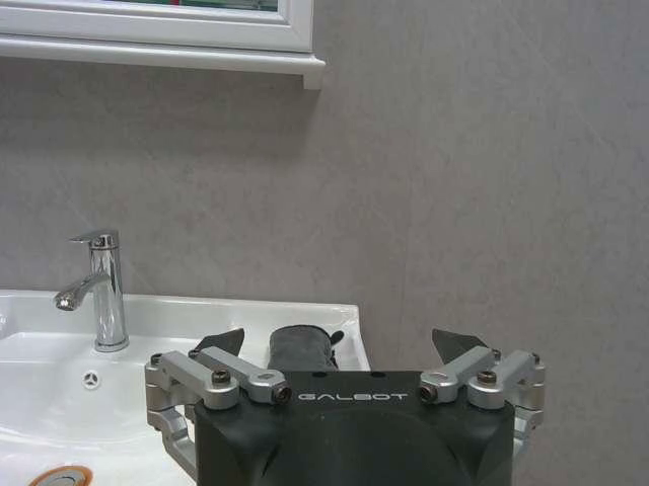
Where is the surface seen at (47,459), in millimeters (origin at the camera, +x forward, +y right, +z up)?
(553, -384, -302)

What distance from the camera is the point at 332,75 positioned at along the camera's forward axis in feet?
2.15

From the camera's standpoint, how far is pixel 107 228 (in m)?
0.69

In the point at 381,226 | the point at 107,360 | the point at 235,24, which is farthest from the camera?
the point at 381,226

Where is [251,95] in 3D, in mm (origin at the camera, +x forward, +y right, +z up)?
(657, -112, 251)

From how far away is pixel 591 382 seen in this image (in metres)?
0.75

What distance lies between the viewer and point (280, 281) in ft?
2.33

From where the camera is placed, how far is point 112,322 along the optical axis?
2.052ft

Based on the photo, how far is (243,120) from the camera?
2.175ft

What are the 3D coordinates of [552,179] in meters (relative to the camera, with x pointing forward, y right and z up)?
(0.694, 0.413, 0.118)

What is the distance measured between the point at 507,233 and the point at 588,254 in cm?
16.0

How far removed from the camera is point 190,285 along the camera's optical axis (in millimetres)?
705

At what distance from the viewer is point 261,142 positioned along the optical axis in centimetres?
67.0

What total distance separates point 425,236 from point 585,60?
1.317 ft

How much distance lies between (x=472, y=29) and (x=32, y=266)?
85.8cm

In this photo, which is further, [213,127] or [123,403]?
[213,127]

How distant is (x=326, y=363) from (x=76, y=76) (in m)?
0.61

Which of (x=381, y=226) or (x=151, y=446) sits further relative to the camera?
(x=381, y=226)

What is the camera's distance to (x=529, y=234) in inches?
27.91

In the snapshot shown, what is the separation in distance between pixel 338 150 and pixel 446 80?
21.7cm

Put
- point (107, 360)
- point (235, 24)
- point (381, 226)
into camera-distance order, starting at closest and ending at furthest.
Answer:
point (235, 24) → point (107, 360) → point (381, 226)
